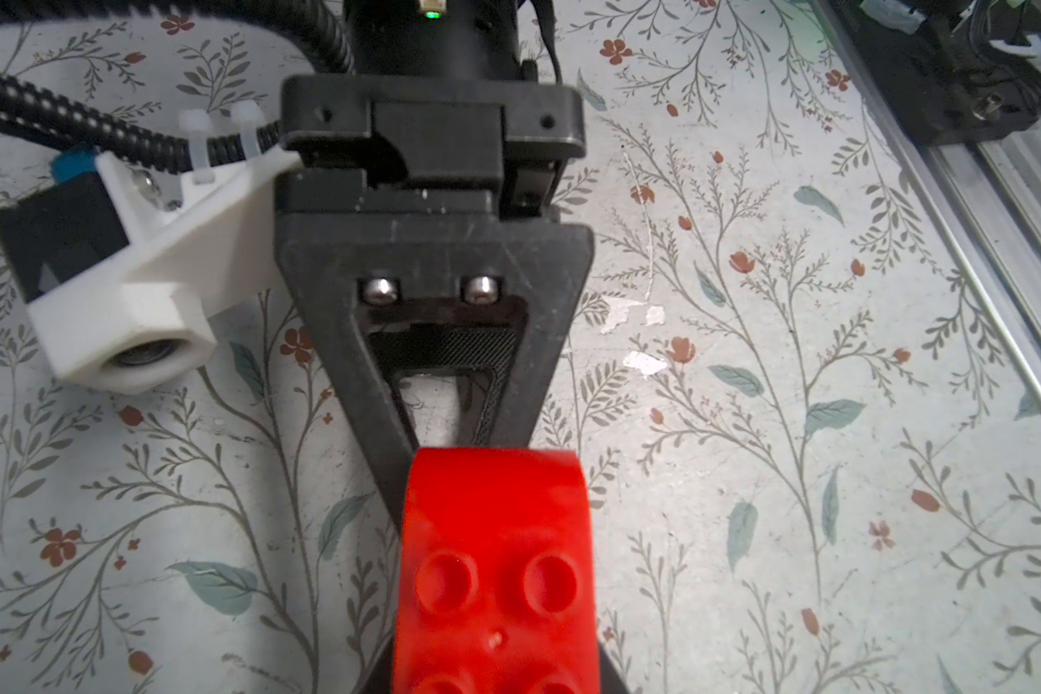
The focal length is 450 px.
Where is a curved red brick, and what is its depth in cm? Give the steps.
Location: (493, 621)
Edge pixels: (398, 607), (595, 610)
Size in the image = √((595 − 398)² + (610 − 607)²) = 197 px
True size ≈ 3.1 cm
Distance = focal length × true size ÷ size in the image = 450 × 3.1 ÷ 197 = 7.1 cm
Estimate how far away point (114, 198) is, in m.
0.12
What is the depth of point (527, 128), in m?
0.10
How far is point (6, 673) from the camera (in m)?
0.15
